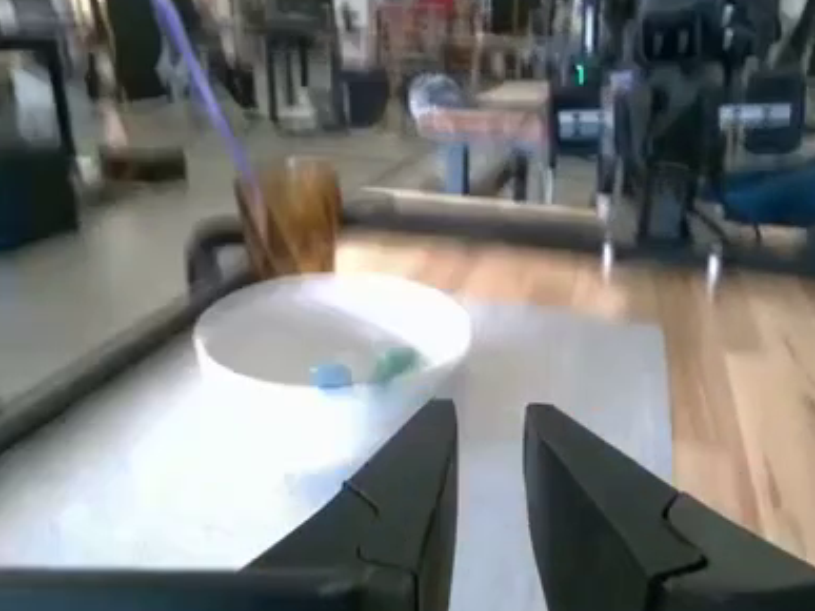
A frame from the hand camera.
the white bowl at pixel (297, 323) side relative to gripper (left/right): left
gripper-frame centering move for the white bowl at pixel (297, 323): left by 4.2 in / down by 4.0 in
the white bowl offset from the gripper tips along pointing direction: 12.9 in
